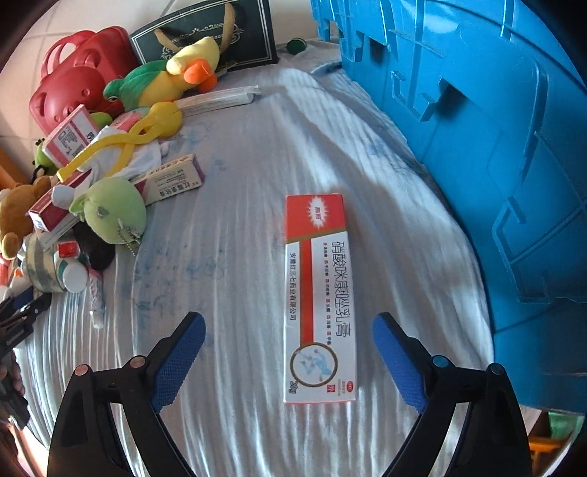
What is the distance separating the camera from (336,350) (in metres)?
0.11

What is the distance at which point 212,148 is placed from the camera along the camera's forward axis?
0.718 ft

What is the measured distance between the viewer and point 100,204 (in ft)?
0.42

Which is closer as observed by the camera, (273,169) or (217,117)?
(273,169)

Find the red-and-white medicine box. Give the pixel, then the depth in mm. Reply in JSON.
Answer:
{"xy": [319, 293], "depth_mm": 126}

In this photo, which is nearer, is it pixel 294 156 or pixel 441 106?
pixel 441 106

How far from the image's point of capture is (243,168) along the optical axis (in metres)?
0.20

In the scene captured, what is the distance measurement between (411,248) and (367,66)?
22.7 cm

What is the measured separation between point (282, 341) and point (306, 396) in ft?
0.13

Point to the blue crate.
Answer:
[477,146]

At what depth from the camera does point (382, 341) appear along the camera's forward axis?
9.5 centimetres

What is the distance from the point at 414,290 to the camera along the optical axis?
0.442 feet

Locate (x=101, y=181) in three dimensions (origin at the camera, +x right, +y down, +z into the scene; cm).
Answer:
(-15.9, -5.8, 13.6)

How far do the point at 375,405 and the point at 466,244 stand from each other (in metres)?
0.13

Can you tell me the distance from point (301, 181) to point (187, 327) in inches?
5.67

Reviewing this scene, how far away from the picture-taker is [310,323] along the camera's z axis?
12.0 cm

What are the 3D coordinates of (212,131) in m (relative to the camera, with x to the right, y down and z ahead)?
(-0.092, -0.144, 0.235)

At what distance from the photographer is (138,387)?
52mm

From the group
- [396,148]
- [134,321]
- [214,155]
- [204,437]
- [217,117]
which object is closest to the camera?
[204,437]
